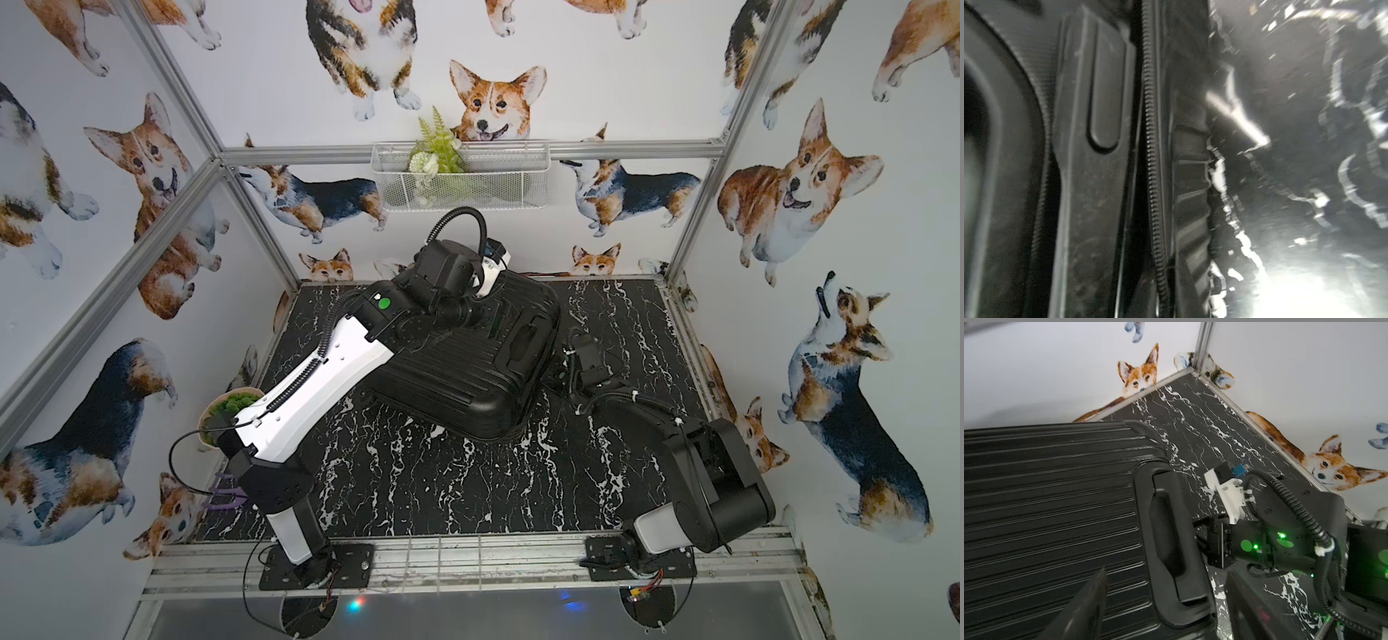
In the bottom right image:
Is the separation between the surface at x=965, y=622 and the camera under 0.09 m? Answer: No.
Less than 0.09 m between the lens and the suitcase at x=1022, y=515? Answer: No.
need distance the surface at x=1246, y=347 to the suitcase at x=1022, y=515 Answer: ~0.642 m.
Depth to the surface at x=1092, y=454, please. Answer: ~0.268 m.
In this picture, how far from the camera is the surface at x=1246, y=347? Answer: ~0.538 m.
Camera-to-surface at x=1224, y=633 range? Answer: ~0.377 m.
